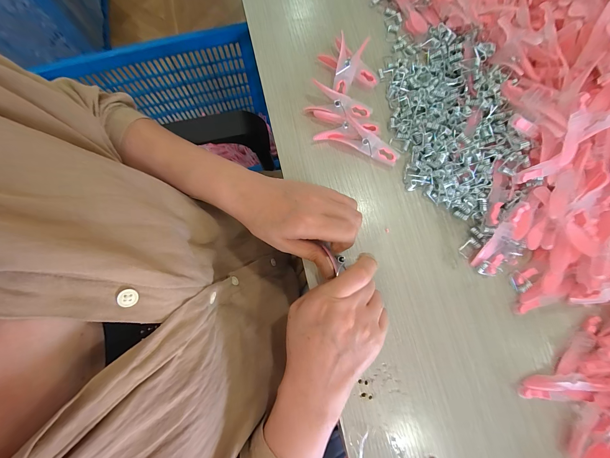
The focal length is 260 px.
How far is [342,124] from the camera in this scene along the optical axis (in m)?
0.30

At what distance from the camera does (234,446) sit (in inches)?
8.33

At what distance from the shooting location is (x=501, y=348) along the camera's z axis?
262 millimetres

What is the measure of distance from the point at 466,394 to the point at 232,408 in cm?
22.6

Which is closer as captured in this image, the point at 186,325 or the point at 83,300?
the point at 83,300

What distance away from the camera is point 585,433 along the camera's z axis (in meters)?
0.24

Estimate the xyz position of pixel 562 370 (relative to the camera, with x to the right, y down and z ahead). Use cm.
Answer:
(25.7, 14.1, 25.5)

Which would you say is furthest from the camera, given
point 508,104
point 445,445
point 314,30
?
point 314,30

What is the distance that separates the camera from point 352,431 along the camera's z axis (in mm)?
238

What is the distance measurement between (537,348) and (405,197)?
0.20 meters

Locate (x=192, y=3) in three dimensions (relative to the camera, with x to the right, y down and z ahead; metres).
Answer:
(-0.473, -0.948, 1.079)

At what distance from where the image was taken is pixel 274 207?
0.777 feet

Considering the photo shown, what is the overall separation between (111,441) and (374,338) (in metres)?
0.18

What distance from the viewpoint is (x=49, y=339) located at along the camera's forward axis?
0.14 m

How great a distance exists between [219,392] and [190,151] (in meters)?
0.23

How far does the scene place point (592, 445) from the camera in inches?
9.42

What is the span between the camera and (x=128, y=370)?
151 mm

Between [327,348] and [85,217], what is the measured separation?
193mm

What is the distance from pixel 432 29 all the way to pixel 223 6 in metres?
1.11

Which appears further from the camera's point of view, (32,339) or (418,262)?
(418,262)

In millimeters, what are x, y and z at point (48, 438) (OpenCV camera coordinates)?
(-121, 99, 121)

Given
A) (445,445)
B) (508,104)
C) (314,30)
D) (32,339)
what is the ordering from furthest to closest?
(314,30)
(508,104)
(445,445)
(32,339)

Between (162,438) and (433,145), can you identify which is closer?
(162,438)
